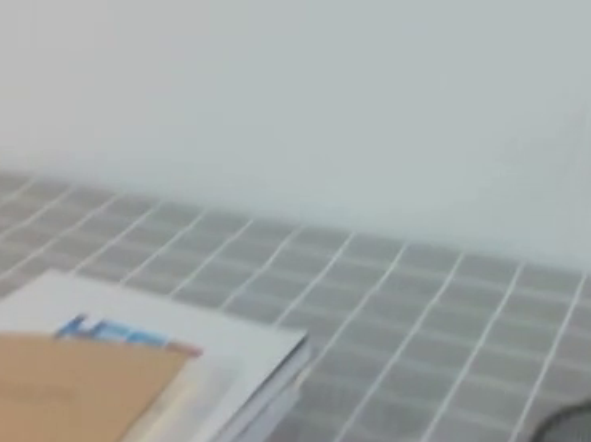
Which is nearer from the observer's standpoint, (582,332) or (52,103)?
(582,332)

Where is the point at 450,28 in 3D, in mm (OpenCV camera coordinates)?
(110, -137, 686)

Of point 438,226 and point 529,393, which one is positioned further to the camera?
point 438,226

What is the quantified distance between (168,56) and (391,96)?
0.197 m

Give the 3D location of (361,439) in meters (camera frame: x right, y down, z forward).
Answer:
(0.039, 0.132, 0.579)

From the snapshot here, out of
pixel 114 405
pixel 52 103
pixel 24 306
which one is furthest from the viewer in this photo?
pixel 52 103

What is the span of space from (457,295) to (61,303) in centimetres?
28.4

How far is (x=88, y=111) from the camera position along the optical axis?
88.2cm

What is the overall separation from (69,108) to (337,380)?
0.402 meters

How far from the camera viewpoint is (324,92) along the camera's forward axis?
0.762 m

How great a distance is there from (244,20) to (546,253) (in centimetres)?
29.8

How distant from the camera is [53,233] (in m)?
0.861

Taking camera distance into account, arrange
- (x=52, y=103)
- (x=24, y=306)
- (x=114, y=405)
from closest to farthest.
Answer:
1. (x=114, y=405)
2. (x=24, y=306)
3. (x=52, y=103)

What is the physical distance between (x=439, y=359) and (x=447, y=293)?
0.277 ft

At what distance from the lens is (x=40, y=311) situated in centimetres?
64.9

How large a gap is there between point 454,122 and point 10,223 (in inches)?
16.46

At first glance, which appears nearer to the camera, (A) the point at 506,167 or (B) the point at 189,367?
(B) the point at 189,367

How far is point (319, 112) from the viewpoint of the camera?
774 millimetres

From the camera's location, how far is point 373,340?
2.206 ft

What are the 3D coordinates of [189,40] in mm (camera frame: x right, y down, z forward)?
(-85, -146, 793)

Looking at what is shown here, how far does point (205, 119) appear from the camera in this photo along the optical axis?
32.64 inches

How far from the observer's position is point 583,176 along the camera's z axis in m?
0.696

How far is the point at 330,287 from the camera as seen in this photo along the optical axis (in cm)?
74.4
